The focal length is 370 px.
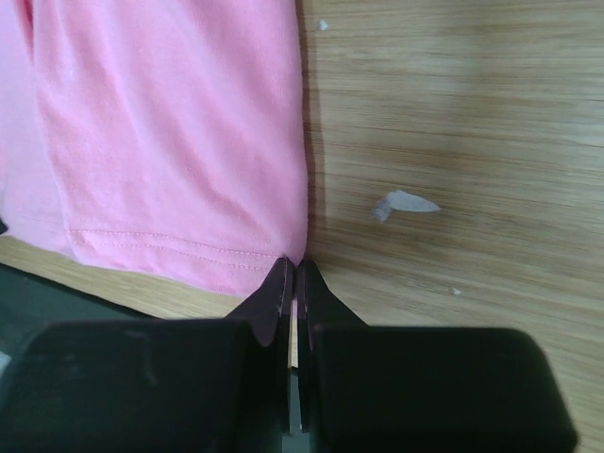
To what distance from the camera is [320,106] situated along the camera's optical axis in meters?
0.123

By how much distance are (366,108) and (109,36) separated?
10.8 centimetres

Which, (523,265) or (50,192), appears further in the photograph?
(50,192)

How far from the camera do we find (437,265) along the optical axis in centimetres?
12.8

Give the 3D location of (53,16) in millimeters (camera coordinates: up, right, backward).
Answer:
(89, -106, -155)

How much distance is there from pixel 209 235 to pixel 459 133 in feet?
0.346

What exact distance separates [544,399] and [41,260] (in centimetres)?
29.9

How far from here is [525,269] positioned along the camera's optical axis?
4.53 inches

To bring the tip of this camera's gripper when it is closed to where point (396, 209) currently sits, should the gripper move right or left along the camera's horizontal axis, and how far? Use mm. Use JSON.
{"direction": "right", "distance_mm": 35}

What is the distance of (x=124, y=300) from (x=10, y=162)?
0.340ft

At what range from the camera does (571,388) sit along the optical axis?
0.124 m

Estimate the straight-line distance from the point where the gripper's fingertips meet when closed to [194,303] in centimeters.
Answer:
7.6

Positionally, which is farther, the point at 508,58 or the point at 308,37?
the point at 308,37

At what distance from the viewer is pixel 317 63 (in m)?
0.118

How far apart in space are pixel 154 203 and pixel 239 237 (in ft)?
0.154

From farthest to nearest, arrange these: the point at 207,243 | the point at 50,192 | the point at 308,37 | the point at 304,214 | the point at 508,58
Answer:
1. the point at 50,192
2. the point at 207,243
3. the point at 304,214
4. the point at 308,37
5. the point at 508,58

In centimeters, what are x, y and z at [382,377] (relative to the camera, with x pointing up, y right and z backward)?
(-1.3, 0.7, -3.2)

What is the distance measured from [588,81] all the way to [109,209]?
194 millimetres

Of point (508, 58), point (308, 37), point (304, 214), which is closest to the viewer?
point (508, 58)

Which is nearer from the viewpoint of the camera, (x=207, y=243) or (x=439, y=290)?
(x=439, y=290)

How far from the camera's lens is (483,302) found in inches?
4.95

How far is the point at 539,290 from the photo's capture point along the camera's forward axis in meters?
0.116

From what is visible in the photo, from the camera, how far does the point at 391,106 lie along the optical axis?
113mm

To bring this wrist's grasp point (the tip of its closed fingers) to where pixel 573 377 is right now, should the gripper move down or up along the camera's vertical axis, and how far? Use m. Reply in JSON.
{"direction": "down", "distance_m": 0.032}

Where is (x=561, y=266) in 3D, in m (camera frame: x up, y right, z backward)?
(-0.012, 0.078, -0.110)

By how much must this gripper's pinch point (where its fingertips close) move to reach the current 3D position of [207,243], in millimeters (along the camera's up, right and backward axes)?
(11, -40, -14)

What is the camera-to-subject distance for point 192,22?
0.125 meters
